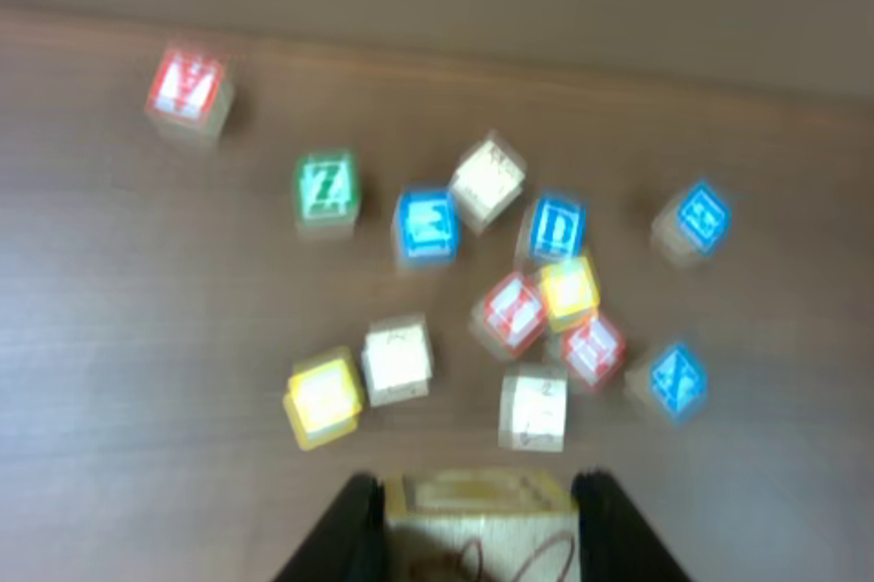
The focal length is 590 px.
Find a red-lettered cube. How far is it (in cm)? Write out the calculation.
Location: (188, 90)
Edge pixels: (180, 127), (205, 52)
Span in the image = sqrt((205 - 180)**2 + (127 - 52)**2) = 79 px
Actual span ~ 4.2 cm
Distance = focal length * actual span / span in the image = 590 * 4.2 / 79 = 31.4 cm
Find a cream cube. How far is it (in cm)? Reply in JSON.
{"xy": [482, 548], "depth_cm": 8.1}
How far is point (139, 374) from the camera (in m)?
0.309
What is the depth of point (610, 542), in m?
0.072
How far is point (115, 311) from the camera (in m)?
0.311
